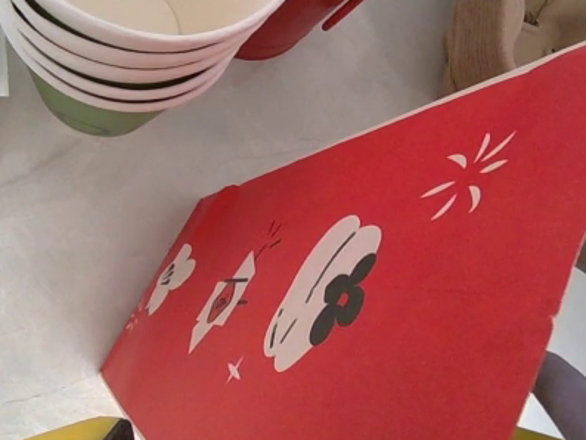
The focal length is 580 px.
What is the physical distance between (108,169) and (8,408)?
5.15 inches

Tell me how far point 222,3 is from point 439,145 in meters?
0.14

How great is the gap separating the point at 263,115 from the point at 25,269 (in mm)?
158

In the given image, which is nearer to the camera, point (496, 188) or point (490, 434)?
point (490, 434)

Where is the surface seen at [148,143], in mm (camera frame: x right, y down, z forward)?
(-80, -42, 320)

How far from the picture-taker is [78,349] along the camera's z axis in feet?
0.97

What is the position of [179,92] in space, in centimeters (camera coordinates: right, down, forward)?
(-4.1, -4.6, 20.7)

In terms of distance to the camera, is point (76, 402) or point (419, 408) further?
point (76, 402)

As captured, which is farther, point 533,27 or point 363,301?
point 533,27

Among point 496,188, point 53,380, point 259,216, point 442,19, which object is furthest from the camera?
point 442,19

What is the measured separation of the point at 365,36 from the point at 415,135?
27.5cm

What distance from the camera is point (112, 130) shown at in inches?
10.98

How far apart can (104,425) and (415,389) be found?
0.05 metres

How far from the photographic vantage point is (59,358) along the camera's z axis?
0.959 ft

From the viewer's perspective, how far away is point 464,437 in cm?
7.4

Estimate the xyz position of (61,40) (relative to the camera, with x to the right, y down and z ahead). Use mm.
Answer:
(-67, -52, 167)

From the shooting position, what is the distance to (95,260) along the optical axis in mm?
303

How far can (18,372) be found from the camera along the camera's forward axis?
284 mm

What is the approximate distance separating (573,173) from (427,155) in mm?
39

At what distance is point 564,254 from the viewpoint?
76mm

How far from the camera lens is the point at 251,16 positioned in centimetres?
16.2

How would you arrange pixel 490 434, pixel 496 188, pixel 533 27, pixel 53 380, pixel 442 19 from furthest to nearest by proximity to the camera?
pixel 442 19 → pixel 533 27 → pixel 53 380 → pixel 496 188 → pixel 490 434

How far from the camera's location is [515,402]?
0.07 m
